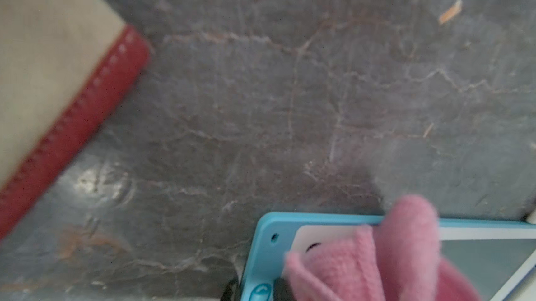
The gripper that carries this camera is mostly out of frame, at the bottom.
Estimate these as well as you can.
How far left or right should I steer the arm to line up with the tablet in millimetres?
Right by 174 mm.
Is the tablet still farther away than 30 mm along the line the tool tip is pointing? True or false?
True.
